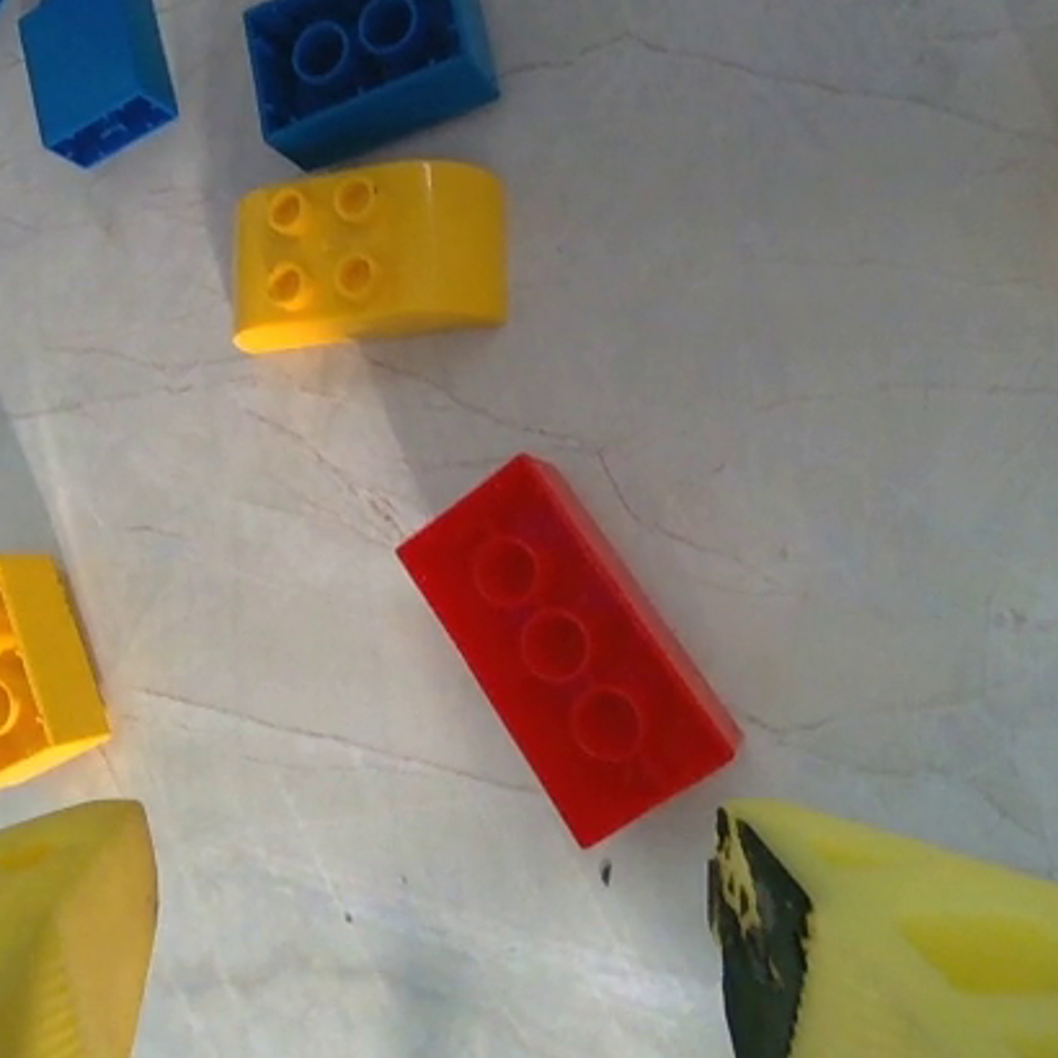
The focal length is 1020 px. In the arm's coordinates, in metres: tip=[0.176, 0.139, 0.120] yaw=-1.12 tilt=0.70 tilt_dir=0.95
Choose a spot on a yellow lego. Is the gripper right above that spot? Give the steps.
Yellow lego: pixel (370, 249)
Where the gripper would land: (624, 742)
Gap right in the picture ~ -0.048 m
Gap up in the picture ~ 0.096 m
Picture right, in the arm's axes = (cos(yaw), sin(yaw)) = (cos(-1.12), sin(-1.12)) = (0.436, -0.900)
Picture up, in the arm's axes = (-sin(yaw), cos(yaw)) = (0.900, 0.436)
Move = gap right * picture right + gap up * picture up = -0.048 * (0.436, -0.900) + 0.096 * (0.900, 0.436) = (0.065, 0.085) m
Goal = tip + move = (0.176, 0.139) + (0.065, 0.085) = (0.241, 0.224) m
Length of the move = sqrt(0.065**2 + 0.085**2) = 0.107 m
Lined up (within 0.02 m)? 0.107 >= 0.02, so no
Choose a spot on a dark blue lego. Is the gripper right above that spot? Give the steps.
Dark blue lego: pixel (101, 86)
Where the gripper would land: (624, 742)
Gap right in the picture ~ -0.121 m
Gap up in the picture ~ 0.150 m
Picture right, in the arm's axes = (cos(yaw), sin(yaw)) = (cos(-1.12), sin(-1.12)) = (0.436, -0.900)
Picture up, in the arm's axes = (-sin(yaw), cos(yaw)) = (0.900, 0.436)
Move = gap right * picture right + gap up * picture up = -0.121 * (0.436, -0.900) + 0.150 * (0.900, 0.436) = (0.082, 0.174) m
Goal = tip + move = (0.176, 0.139) + (0.082, 0.174) = (0.258, 0.313) m
Length of the move = sqrt(0.082**2 + 0.174**2) = 0.192 m
Lined up (within 0.02 m)? 0.192 >= 0.02, so no
